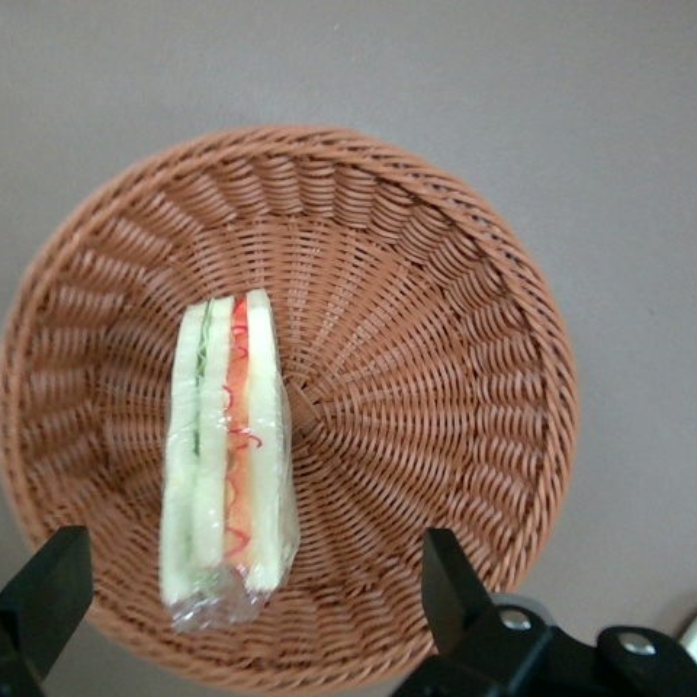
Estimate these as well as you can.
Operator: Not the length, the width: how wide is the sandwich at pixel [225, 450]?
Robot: 5cm
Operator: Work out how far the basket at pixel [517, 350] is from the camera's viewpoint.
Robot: 29cm
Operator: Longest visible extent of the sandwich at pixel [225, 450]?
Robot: 15cm
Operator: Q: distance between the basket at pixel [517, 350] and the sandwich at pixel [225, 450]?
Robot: 16cm
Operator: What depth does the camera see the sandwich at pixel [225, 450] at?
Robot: 24cm
